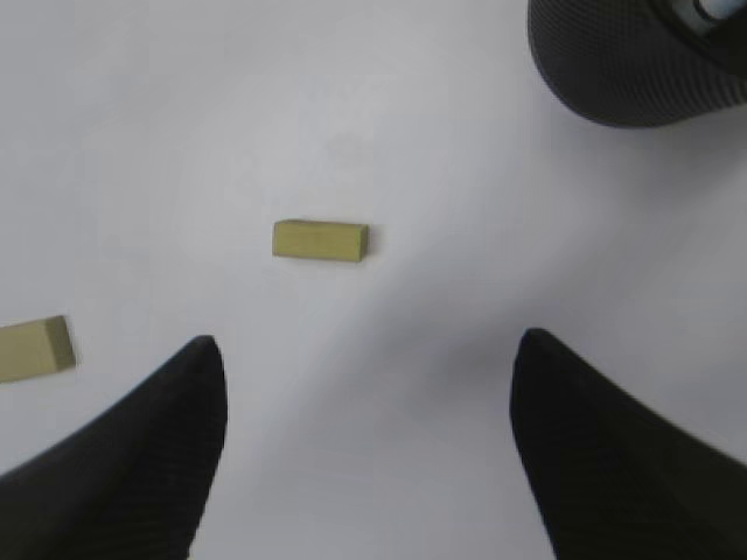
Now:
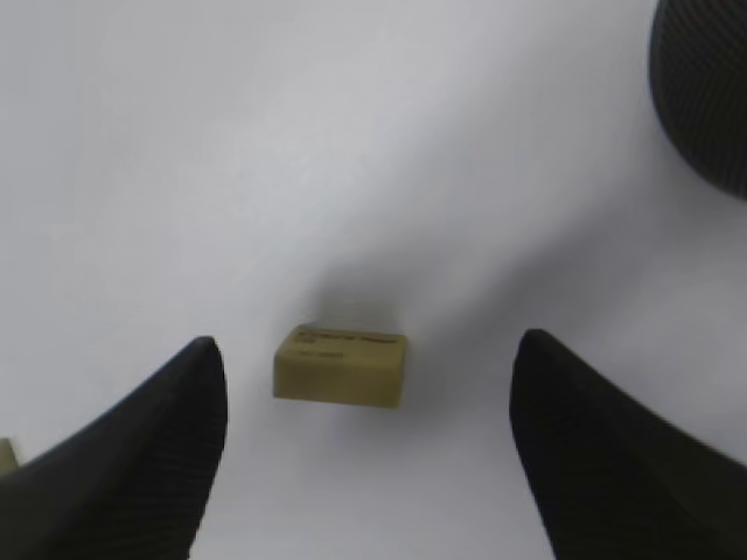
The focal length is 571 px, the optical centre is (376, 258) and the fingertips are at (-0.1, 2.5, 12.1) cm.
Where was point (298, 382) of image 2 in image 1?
[289, 245]
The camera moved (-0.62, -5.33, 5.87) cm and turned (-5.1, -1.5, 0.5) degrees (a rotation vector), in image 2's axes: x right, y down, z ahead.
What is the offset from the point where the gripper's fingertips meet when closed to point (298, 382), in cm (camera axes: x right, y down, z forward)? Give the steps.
In image 1: (289, 245)
Lens distortion: small
With the camera's turn undone = (289, 245) rotated by (5.1, 1.5, -0.5) degrees = (303, 195)
Shift in y = 195 - 382 = -187 px
Pixels from centre = 195 - 258 = -63 px
Depth = (focal length × move down - pixels from centre × move ahead) / shift = (571 × (-5.33) - (-63) × 5.87) / (-187) = (-3043.43 - (-369.81)) / (-187) = -2673.62 / (-187) = 14.3 cm
Right of the camera = (x - centre x) × depth / focal length = (298 - 376) × 14.3 / 571 = -2.0 cm
Down from the camera = (y - centre y) × depth / focal length = (382 - 258) × 14.3 / 571 = 3.1 cm
From the fingertips = (right, down, depth) - fingertips = (-2.0, 3.1, 14.3) - (-0.1, 2.5, 12.1) = (-1.9, 0.6, 2.2) cm
Between the fingers? no
